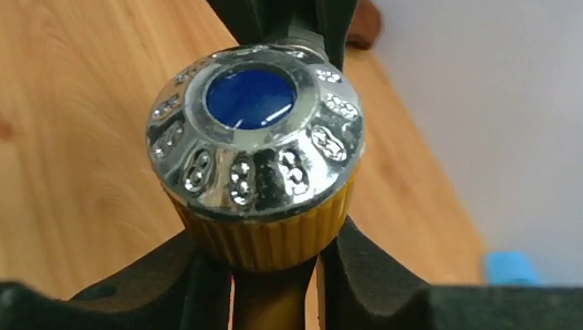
<question>Estimate depth: the spot at pixel <391, 177>.
A. 7.0 inches B. 3.7 inches C. 24.1 inches D. 13.0 inches</question>
<answer>C.</answer>
<question>In this image, which is closer: the spot at pixel <74, 142> or the spot at pixel <408, 2>?
A. the spot at pixel <408, 2> B. the spot at pixel <74, 142></question>
<answer>B.</answer>
<question>What depth does the camera see the spot at pixel <91, 218> at?
A. 7.6 inches B. 12.2 inches</question>
<answer>B.</answer>
<question>Verify: the spot at pixel <189, 131> has smaller depth from the camera than the spot at pixel <471, 274>.
A. No B. Yes</question>
<answer>B.</answer>
<question>What's the z-distance of the spot at pixel <310, 85> from the camera?
A. 2.4 inches B. 4.7 inches C. 3.3 inches</question>
<answer>C.</answer>
